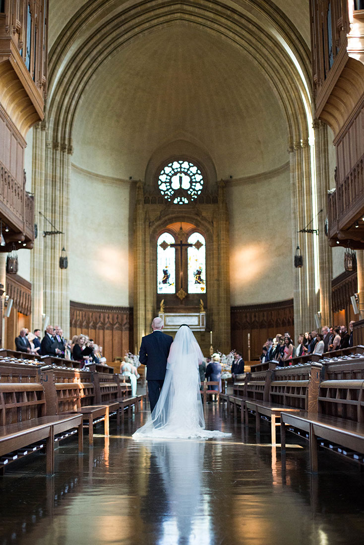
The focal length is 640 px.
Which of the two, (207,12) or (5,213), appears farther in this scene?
(207,12)

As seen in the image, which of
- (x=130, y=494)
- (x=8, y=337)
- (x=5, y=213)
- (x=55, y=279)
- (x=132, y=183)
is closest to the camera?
(x=130, y=494)

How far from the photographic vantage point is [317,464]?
4938 millimetres

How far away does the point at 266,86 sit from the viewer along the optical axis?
26.8m

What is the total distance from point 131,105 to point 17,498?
2640 centimetres

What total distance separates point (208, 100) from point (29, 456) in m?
24.8

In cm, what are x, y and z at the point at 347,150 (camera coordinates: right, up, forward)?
(329, 243, 1270)

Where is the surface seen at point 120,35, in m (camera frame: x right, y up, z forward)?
(-2.36, 9.15, 24.61)

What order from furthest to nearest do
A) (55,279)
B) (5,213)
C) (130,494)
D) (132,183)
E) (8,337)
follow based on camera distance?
(132,183) → (55,279) → (8,337) → (5,213) → (130,494)

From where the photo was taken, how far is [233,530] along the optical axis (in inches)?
123

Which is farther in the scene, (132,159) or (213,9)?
(132,159)

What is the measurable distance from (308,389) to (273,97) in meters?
22.2

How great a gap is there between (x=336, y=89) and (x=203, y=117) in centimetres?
1800

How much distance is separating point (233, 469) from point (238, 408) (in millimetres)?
9087

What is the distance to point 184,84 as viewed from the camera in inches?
1129

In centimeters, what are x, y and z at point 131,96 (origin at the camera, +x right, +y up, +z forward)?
(-226, 786, 2842)

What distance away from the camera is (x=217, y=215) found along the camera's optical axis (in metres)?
29.4

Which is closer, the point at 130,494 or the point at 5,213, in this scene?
the point at 130,494

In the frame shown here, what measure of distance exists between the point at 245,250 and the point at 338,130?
15.8 meters

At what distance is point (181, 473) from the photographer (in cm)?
496

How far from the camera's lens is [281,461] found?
5.69 m

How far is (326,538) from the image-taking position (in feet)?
9.61

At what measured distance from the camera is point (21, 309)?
67.2 ft
